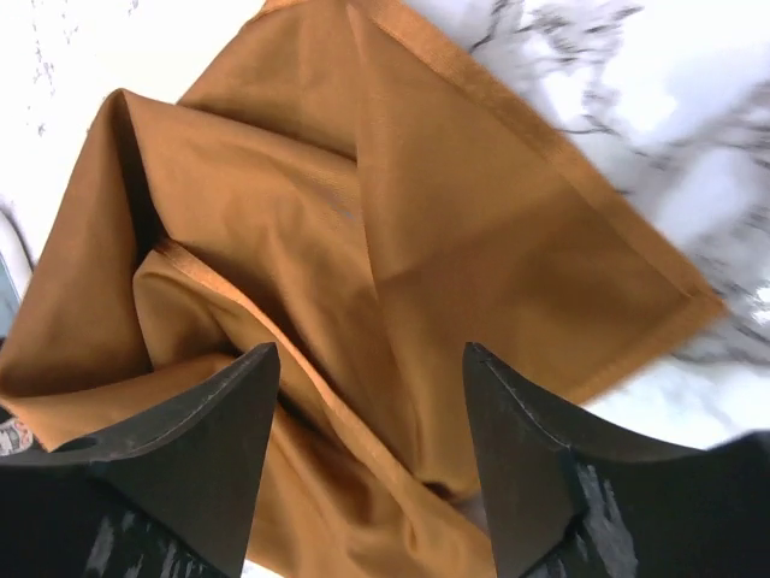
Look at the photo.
What's the remaining forward stroke to the cloth at (349, 199)? Answer in mm.

Roughly 57 mm

Could you tell me how far to the left or right the cloth at (349, 199) is from the fingers? Answer in mm.

8 mm left

